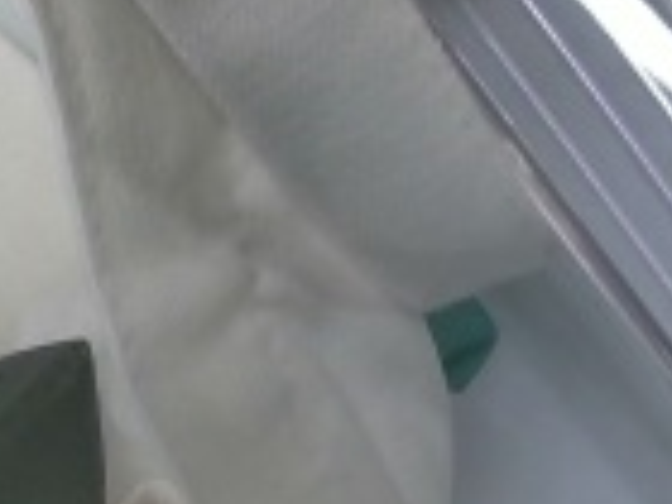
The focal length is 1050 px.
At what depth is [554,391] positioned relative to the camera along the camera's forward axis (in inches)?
8.46

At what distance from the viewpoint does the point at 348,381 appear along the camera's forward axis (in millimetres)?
145

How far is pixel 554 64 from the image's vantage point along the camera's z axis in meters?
0.206

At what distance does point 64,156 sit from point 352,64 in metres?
0.034

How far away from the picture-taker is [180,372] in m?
0.125

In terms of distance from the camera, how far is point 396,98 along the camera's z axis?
11.5 centimetres

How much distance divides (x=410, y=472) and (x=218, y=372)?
0.035 metres

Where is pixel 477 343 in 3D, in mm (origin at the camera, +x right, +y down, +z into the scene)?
(27, 17, 194)

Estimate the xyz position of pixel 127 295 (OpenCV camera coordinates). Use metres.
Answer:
(-0.024, 0.005, 0.123)

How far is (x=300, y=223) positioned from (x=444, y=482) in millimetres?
45

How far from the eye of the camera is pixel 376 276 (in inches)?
5.68

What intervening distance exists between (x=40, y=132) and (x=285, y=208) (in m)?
0.095

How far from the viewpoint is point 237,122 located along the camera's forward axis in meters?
0.113

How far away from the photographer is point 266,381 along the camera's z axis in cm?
13.3

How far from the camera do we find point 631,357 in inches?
8.34

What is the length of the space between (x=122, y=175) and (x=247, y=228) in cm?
2.0

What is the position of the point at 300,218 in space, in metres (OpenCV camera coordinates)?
(-0.004, -0.004, 0.143)
